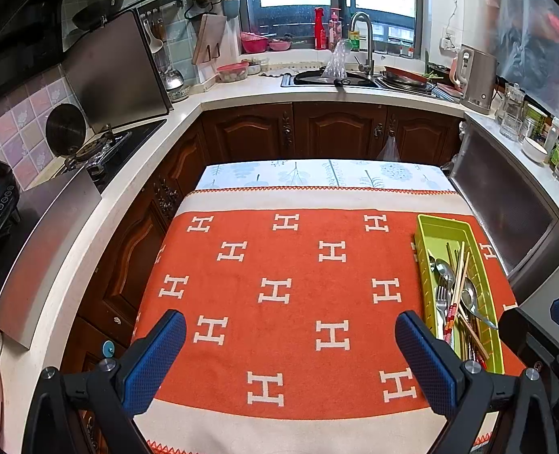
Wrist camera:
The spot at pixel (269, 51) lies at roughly 45.6 inches from the camera.
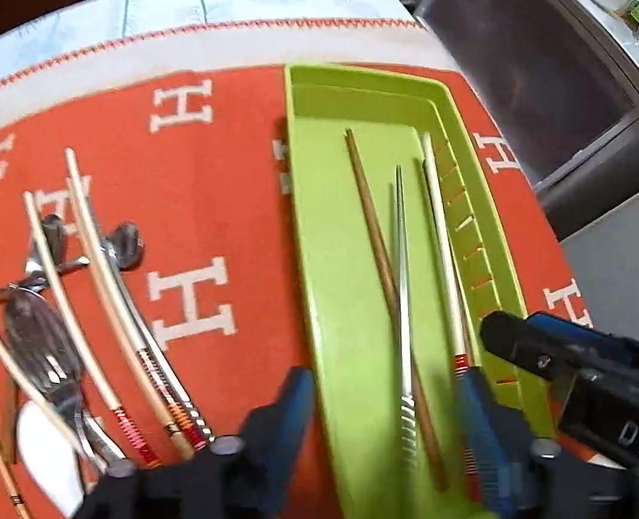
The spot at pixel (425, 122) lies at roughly 10.4 inches from the camera.
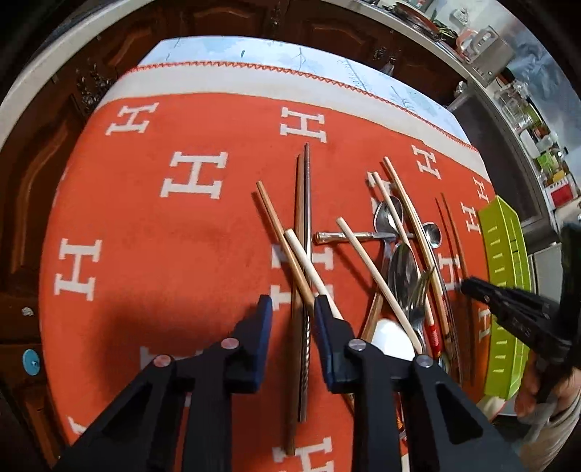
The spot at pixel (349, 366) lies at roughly 2.7 inches from the camera.
